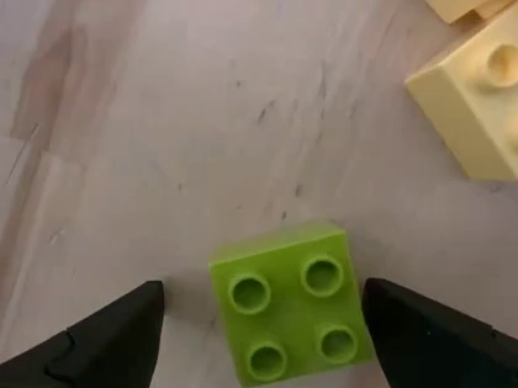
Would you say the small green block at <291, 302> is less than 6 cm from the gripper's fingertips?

Yes.

